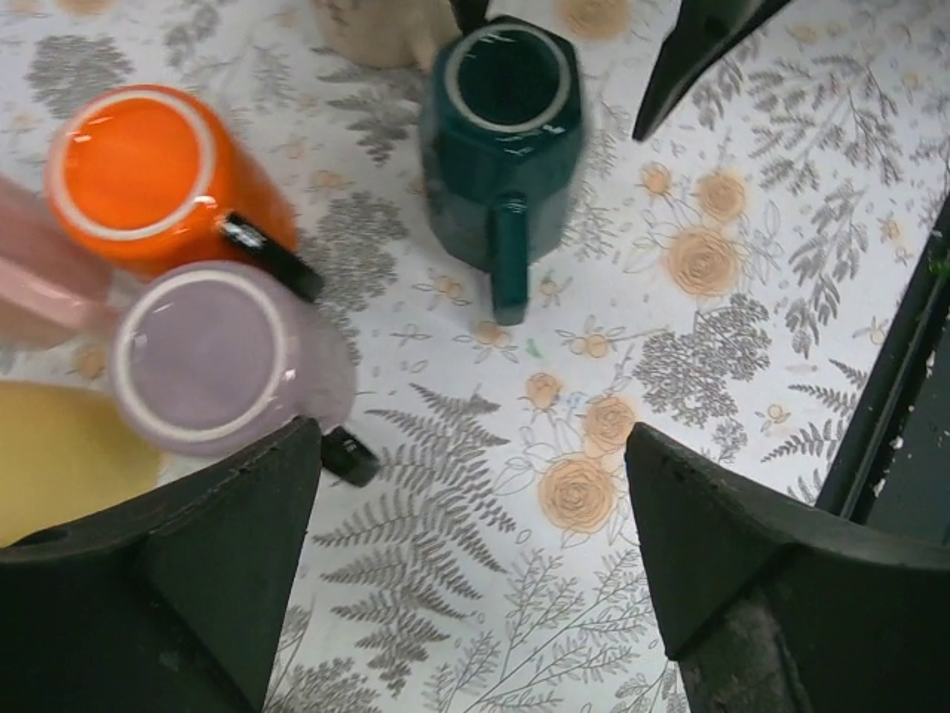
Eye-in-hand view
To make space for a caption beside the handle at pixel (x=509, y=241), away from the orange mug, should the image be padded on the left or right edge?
Right.
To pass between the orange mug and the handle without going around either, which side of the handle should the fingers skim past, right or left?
Left.
